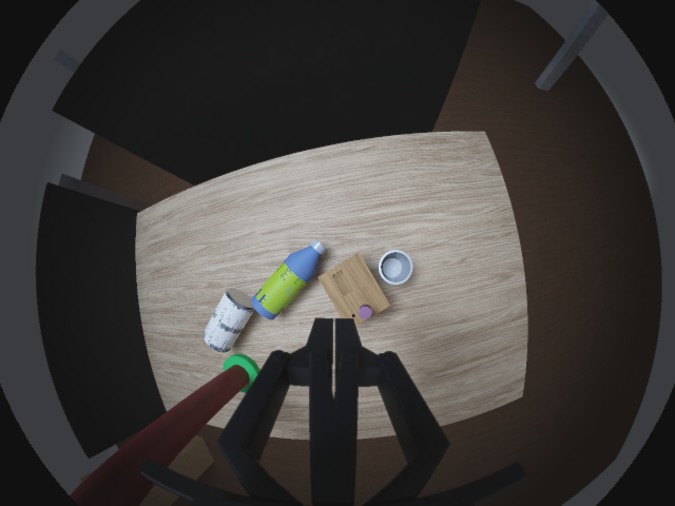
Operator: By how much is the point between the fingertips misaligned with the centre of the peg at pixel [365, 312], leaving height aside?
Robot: 1.2 inches
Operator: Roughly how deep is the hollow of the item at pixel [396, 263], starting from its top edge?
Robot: 2.0 inches
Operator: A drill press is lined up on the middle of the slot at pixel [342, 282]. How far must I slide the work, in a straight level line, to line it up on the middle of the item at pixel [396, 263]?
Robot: 3.3 inches
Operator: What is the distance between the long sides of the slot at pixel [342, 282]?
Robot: 0.7 inches
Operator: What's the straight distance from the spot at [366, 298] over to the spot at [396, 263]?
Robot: 4.0 inches
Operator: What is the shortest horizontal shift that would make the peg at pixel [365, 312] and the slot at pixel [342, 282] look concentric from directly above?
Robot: 2.1 inches
